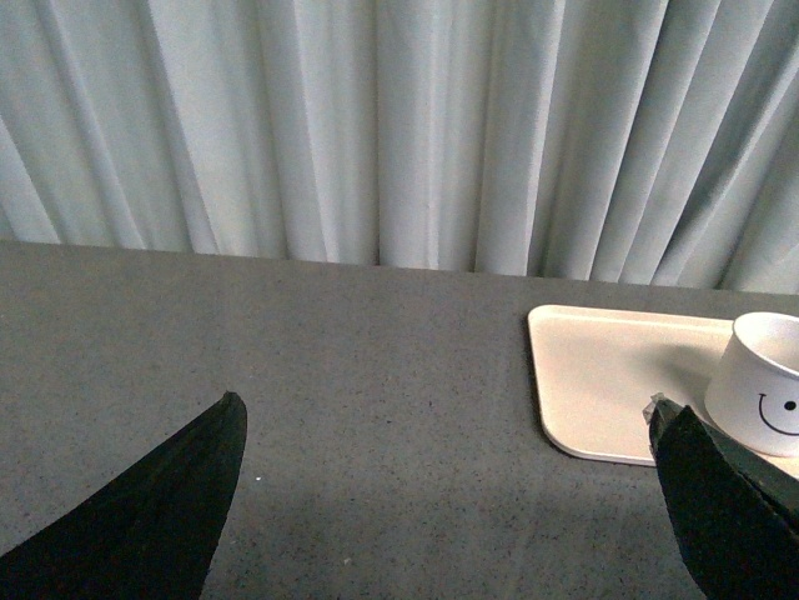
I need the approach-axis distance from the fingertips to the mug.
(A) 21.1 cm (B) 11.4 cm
(A) 21.1 cm

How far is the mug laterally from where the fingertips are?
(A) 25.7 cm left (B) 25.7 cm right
(B) 25.7 cm right

